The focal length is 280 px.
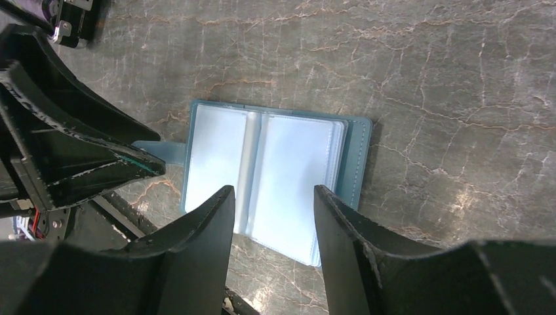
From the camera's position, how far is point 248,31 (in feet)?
0.744

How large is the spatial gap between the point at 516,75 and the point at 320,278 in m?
0.170

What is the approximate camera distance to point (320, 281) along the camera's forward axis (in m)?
0.203

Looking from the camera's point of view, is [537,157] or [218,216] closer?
[218,216]

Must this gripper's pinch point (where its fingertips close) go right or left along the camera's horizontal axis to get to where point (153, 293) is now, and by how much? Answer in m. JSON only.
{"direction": "left", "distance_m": 0.023}

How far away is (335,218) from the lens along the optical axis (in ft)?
0.317

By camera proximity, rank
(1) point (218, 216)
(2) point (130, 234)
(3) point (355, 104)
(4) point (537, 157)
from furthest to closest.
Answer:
1. (2) point (130, 234)
2. (3) point (355, 104)
3. (4) point (537, 157)
4. (1) point (218, 216)

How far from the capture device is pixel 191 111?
0.248m

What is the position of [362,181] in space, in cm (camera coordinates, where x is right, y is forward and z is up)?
(5.4, 17.7, -1.4)

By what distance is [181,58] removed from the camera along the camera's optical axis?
0.263 m

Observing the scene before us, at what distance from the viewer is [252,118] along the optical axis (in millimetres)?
215

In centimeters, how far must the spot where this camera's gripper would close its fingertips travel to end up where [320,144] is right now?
5.0

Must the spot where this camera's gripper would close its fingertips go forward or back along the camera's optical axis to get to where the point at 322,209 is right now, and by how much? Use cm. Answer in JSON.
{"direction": "back", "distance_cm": 3.1}

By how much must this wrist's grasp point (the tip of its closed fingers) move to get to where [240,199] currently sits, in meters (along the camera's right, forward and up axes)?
(-0.027, 0.073, -0.015)

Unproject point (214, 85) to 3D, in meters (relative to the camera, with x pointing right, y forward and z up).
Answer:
(-0.054, 0.244, 0.063)

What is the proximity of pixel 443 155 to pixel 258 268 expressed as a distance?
157 millimetres

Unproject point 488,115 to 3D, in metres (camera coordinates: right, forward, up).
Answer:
(0.117, 0.155, 0.024)

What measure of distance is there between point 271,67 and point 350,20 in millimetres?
65

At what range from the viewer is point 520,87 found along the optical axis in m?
0.148

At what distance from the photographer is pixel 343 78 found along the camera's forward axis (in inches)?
7.55

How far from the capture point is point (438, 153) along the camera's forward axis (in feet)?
0.546

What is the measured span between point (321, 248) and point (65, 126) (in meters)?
0.165

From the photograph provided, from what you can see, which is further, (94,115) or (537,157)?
(94,115)

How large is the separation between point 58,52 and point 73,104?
8.66 inches

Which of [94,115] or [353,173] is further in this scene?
[94,115]

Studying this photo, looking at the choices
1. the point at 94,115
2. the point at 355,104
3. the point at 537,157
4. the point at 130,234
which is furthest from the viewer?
the point at 130,234

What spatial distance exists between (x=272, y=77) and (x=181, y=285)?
0.179 m
